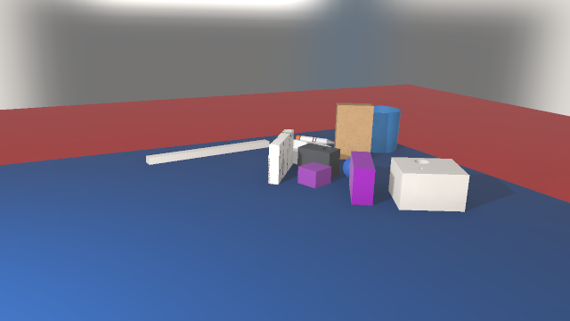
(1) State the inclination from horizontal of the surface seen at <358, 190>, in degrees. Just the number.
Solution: 90
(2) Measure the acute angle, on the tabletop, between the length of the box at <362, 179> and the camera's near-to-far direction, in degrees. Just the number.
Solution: 4
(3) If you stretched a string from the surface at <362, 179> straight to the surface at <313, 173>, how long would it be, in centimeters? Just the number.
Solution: 11.2
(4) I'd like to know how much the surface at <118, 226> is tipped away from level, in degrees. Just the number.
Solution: 0
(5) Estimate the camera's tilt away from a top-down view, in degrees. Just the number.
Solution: 73
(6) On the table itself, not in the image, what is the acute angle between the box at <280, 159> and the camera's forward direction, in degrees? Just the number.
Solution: 12
